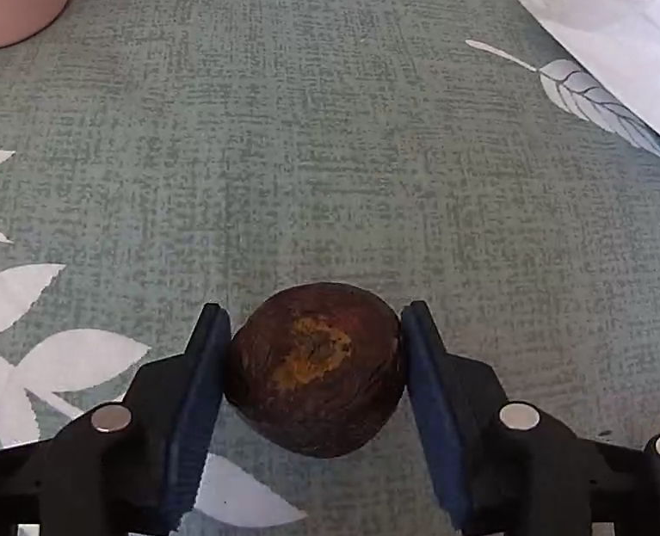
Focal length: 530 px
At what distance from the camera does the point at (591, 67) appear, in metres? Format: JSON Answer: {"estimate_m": 0.204}
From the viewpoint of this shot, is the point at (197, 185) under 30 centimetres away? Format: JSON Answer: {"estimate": true}
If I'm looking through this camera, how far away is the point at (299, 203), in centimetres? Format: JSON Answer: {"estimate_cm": 17.4}
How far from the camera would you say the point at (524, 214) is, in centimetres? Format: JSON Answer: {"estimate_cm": 19.0}
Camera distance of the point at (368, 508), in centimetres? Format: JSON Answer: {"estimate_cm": 14.1}
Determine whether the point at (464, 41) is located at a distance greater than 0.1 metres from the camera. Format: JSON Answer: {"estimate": true}
